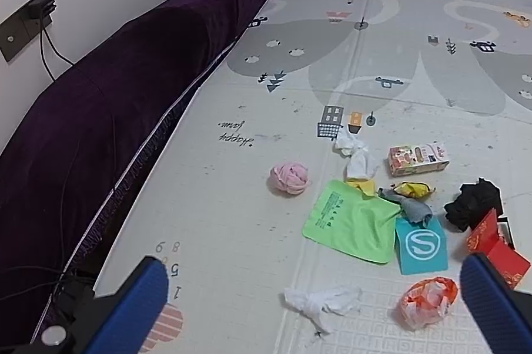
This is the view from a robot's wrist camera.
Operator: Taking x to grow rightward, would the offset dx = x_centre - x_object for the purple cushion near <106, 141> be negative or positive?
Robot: positive
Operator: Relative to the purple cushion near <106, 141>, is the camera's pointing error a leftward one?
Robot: no
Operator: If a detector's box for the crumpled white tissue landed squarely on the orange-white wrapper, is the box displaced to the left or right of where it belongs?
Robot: right
